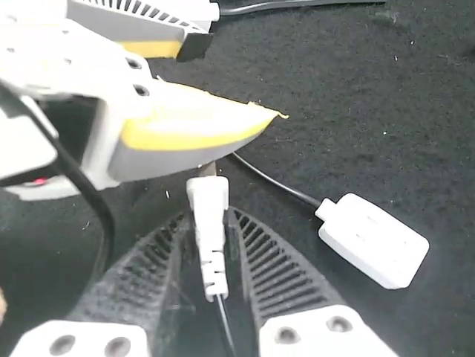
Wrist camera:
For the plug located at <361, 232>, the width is 0.033 m.
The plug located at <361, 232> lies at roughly 0.174 m from the camera.
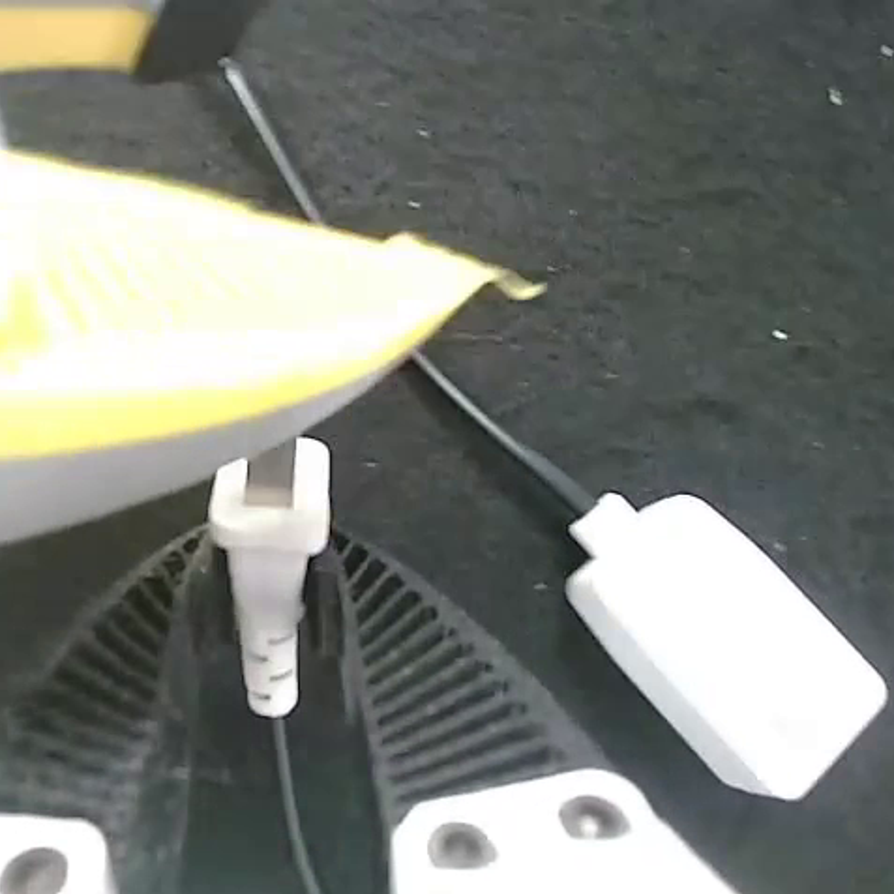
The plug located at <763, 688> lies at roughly 0.145 m from the camera.
